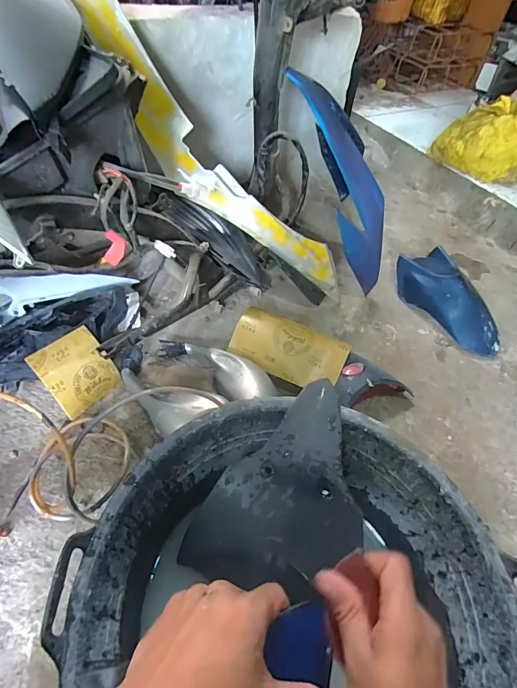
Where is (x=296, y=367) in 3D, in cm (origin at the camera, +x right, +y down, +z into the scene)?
(7.5, 4.7, 78.3)

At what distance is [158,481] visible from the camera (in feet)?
1.665

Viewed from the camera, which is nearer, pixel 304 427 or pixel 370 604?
pixel 370 604

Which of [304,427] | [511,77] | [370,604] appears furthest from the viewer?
[511,77]

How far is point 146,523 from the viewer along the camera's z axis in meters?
0.507

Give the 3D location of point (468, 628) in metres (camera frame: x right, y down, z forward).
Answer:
(0.232, 0.316, 0.438)

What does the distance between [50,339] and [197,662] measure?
657 millimetres

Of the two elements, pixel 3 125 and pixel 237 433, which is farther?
pixel 237 433

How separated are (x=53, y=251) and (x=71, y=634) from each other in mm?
736

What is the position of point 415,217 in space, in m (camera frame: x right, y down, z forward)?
(0.498, -0.402, 1.258)

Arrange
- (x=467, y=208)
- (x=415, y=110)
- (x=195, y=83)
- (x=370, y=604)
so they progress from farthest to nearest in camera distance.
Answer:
(x=415, y=110)
(x=467, y=208)
(x=195, y=83)
(x=370, y=604)

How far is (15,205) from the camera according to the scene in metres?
0.476

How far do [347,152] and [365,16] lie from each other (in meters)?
1.285

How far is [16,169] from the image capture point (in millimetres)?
455

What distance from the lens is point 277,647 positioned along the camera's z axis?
0.270m

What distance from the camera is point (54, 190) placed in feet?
1.663

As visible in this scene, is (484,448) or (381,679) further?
(484,448)

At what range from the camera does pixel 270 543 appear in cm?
49.4

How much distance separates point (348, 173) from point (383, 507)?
2.117 ft

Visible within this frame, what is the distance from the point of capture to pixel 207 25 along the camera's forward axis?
81.2 cm

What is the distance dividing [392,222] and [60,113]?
1.010 meters

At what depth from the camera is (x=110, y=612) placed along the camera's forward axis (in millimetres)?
435

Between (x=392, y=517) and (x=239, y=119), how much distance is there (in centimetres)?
96.2
